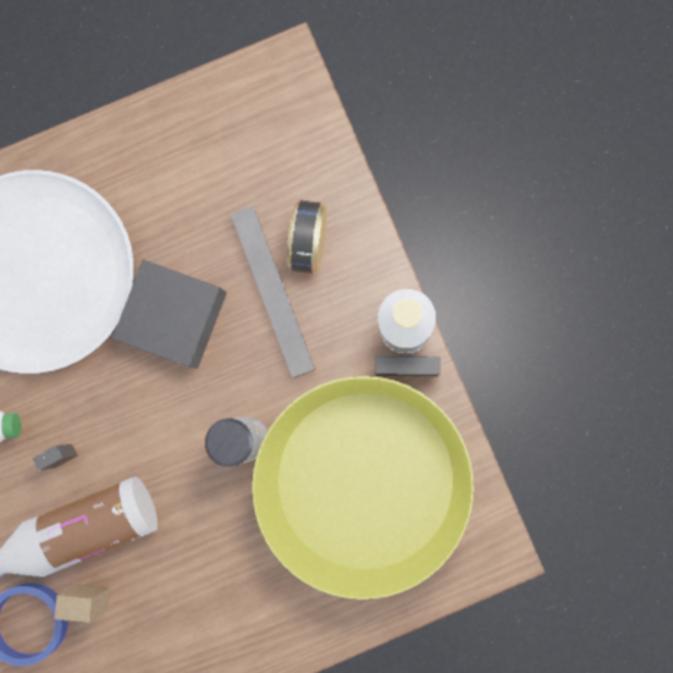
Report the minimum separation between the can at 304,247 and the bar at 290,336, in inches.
0.7
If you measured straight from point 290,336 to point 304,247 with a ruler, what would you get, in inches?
4.6
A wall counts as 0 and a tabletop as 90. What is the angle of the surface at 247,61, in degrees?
90
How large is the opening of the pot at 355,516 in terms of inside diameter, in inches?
9.5
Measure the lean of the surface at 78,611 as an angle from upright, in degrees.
90
